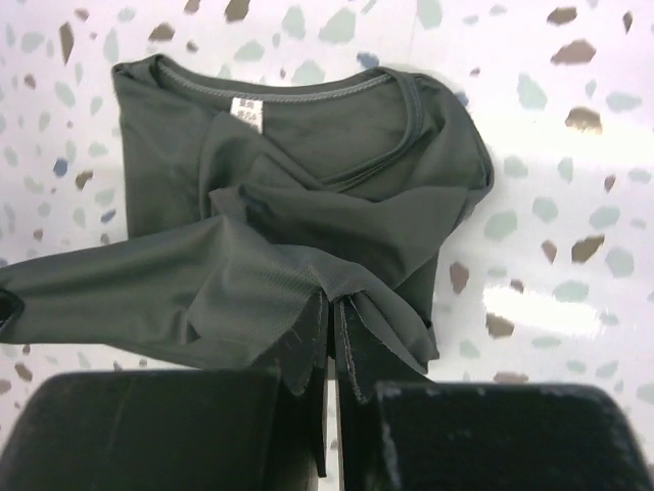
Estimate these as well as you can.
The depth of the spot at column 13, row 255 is thirty-four centimetres.
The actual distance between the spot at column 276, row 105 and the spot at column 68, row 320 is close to eighteen centimetres.
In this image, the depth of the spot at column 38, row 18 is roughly twenty-eight centimetres.
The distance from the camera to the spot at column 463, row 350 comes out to twenty-seven centimetres.
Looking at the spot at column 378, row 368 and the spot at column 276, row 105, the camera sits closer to the spot at column 378, row 368.
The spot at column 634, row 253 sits twenty-three centimetres from the camera.
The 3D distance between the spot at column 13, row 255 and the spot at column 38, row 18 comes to nineteen centimetres.
